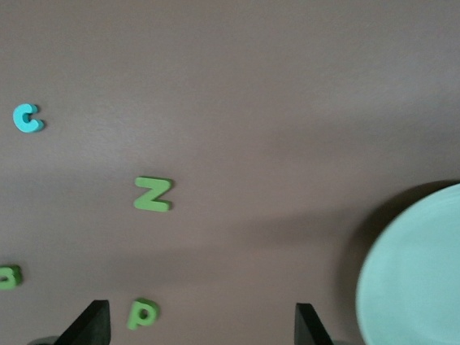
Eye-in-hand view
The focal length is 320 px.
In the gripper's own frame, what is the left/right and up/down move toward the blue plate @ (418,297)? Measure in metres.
0.188 m to the right, 0.038 m down
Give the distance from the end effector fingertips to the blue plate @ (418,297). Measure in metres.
About 0.226 m
